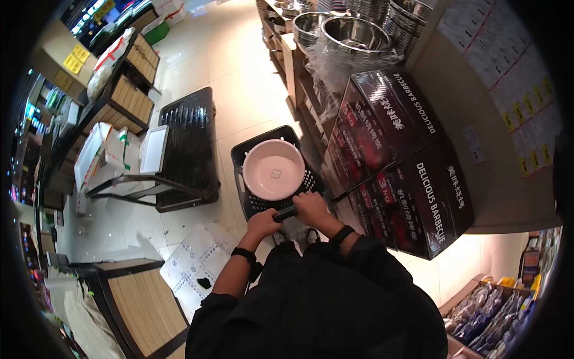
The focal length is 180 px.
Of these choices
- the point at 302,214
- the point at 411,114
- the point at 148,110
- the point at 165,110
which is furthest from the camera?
the point at 148,110

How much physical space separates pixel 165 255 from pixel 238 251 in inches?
54.71

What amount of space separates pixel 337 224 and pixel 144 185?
5.854 feet

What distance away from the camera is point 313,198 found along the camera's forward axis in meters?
0.54

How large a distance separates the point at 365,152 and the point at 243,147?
741 mm

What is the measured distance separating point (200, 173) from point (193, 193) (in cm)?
19.9

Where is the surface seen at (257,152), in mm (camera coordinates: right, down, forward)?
(-170, -140, 1045)

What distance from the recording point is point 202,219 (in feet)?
4.52

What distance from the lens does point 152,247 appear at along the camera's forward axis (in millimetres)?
1318

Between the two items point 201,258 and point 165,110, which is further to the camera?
point 165,110

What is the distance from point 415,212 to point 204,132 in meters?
1.44

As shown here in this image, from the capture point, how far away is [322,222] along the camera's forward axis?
1.562 feet

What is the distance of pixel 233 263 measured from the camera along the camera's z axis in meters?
0.41

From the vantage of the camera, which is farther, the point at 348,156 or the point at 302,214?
the point at 348,156

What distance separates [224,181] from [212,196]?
28.1cm

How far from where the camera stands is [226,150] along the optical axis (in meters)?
1.51

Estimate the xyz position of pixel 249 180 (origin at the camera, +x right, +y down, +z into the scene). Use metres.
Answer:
(-0.214, 0.019, 1.029)

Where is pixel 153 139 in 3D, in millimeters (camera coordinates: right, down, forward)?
(-1193, -333, 1298)

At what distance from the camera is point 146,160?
1.25 metres

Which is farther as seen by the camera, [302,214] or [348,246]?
[302,214]

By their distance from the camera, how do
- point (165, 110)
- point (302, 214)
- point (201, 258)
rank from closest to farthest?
point (302, 214)
point (201, 258)
point (165, 110)

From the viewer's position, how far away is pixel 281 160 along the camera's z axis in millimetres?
1075

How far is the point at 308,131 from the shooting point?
145.0cm
